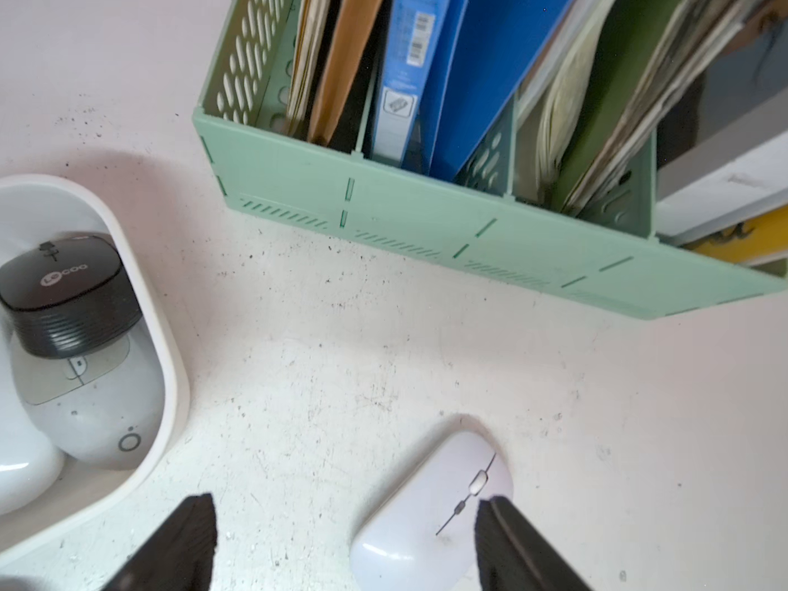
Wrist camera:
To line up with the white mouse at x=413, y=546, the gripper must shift right.
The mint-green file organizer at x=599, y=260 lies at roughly 22 cm from the camera.
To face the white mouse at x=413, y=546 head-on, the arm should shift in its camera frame down.
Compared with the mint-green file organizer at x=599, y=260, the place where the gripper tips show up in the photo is lower.
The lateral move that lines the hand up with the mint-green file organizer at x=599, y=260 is 14 cm to the right.
